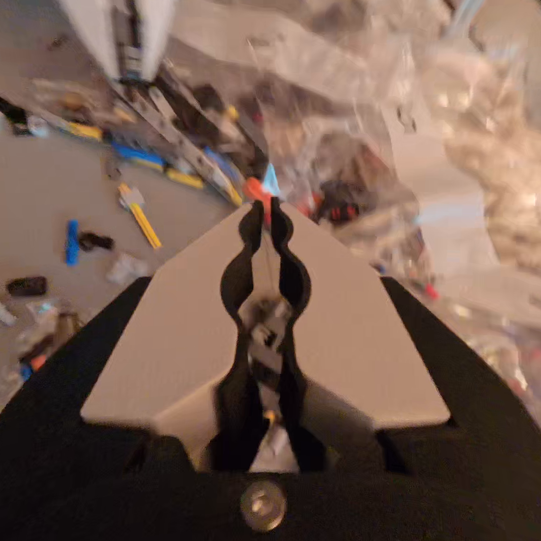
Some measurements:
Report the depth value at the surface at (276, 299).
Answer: Somewhere near 205 millimetres.
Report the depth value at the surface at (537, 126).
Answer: Somewhere near 292 millimetres.
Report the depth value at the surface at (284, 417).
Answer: Somewhere near 182 millimetres.
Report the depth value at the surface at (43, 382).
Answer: Somewhere near 70 millimetres.
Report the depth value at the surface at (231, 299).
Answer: Somewhere near 95 millimetres.
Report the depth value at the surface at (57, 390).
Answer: Somewhere near 69 millimetres.
